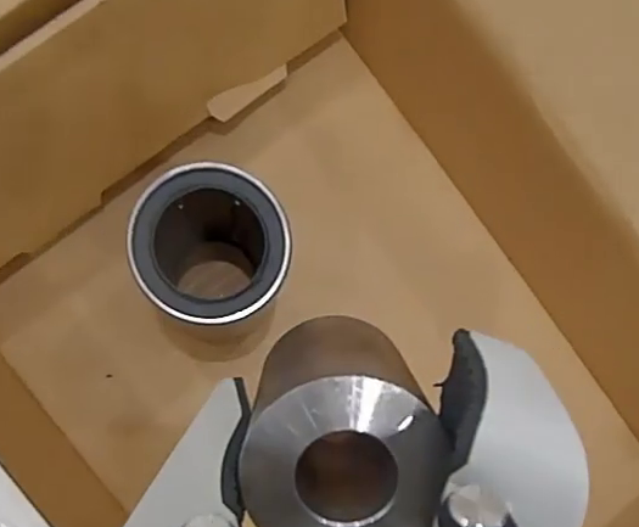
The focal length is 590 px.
depth at the steel bush at x=342, y=485:
10.2 cm.
the dark sleeve at x=208, y=245 camera distance:
23.6 cm.
depth at the spot at pixel x=125, y=161:
24.1 cm.
the spot at pixel x=618, y=289 depth (from camera):
21.2 cm.
est. distance the dark sleeve at x=208, y=245 to the steel bush at x=342, y=485:
15.0 cm.
the spot at pixel x=63, y=177 distance to camera:
22.7 cm.
camera-to-spot at pixel x=169, y=5 distance:
21.1 cm.
the spot at pixel x=186, y=368 depth estimate:
23.9 cm.
